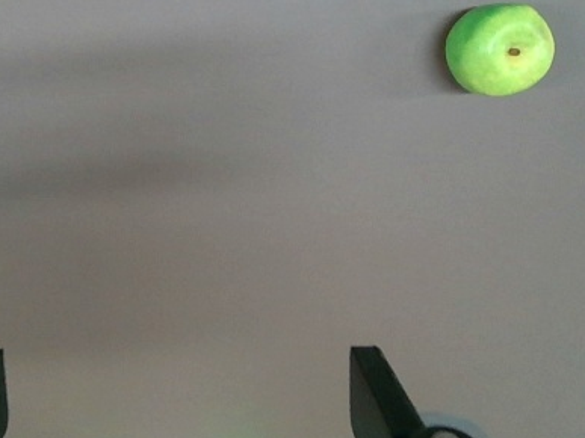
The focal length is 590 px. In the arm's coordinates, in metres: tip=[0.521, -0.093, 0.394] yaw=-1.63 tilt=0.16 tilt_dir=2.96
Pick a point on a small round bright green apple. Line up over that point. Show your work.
Small round bright green apple: at (501, 46)
Spot straight below the gripper: (209, 94)
Offset right in the image ≈ 0.238 m
Offset up in the image ≈ 0.050 m
Image right, in the arm's axes = (cos(yaw), sin(yaw)) = (cos(-1.63), sin(-1.63)) = (-0.059, -0.998)
Image up, in the arm's axes = (-sin(yaw), cos(yaw)) = (0.998, -0.059)
Move = offset right × image right + offset up × image up = 0.238 × (-0.059, -0.998) + 0.050 × (0.998, -0.059) = (0.036, -0.240) m
Goal = tip + move = (0.521, -0.093) + (0.036, -0.240) = (0.557, -0.333) m
Length of the move = √(0.036² + (-0.240)²) = 0.243 m
Lined up already (within 0.02 m)? 0.243 ≥ 0.02, so no
